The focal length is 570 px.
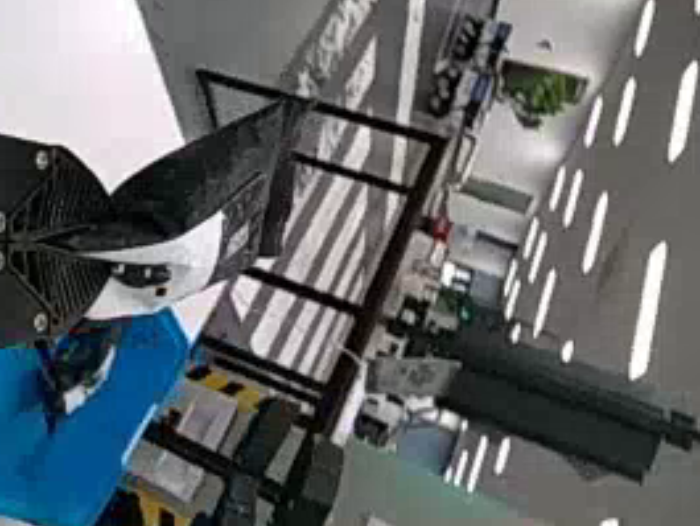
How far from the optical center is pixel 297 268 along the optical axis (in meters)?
4.28

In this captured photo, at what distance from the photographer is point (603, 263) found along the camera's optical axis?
6.77 meters

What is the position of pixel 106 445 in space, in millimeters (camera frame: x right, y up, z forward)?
(-279, -209, 636)

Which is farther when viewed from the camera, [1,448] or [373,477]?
[373,477]

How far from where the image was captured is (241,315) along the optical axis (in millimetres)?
3510

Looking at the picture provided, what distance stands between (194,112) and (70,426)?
1.75 metres

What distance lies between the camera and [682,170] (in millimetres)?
5525

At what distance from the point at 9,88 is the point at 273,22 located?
2382mm

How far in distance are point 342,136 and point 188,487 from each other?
9.141 feet

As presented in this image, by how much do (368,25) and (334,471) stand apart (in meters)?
4.02

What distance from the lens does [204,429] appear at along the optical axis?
8.266 feet

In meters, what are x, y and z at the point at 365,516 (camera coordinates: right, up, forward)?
(0.059, -1.065, 2.454)

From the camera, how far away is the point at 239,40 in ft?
7.63

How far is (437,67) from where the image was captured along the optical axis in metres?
7.97

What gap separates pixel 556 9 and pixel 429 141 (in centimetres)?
902.0

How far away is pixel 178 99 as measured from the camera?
6.663 feet

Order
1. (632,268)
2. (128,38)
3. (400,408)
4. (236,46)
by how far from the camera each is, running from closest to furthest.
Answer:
(128,38) → (236,46) → (632,268) → (400,408)

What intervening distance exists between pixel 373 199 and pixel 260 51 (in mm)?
3744

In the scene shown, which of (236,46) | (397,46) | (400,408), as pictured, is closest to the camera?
(236,46)

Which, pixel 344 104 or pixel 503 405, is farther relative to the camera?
pixel 344 104

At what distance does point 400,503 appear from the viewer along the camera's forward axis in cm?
248.8

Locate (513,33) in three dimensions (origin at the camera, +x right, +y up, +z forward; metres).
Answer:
(2.641, 3.759, 9.454)

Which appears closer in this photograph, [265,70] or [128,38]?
[128,38]
